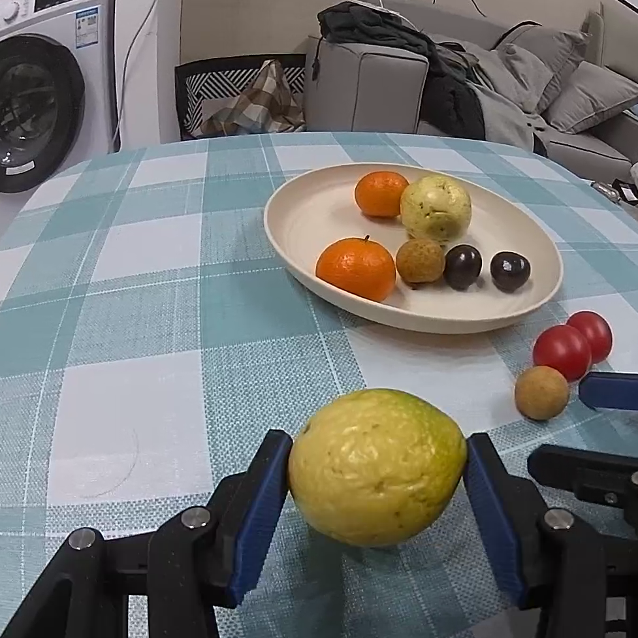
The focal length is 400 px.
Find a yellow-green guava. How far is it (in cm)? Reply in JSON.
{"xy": [377, 476], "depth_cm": 9.5}
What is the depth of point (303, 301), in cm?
22.0
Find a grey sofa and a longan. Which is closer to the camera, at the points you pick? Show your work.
Grey sofa: at (586, 157), depth ≈ 118.2 cm
Longan: at (420, 260), depth ≈ 22.1 cm
Comparison: 22.1 < 118.2
Closer to the camera: longan
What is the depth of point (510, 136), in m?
1.007
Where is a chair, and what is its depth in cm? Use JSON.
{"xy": [241, 96], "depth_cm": 128.4}
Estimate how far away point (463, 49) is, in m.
1.110
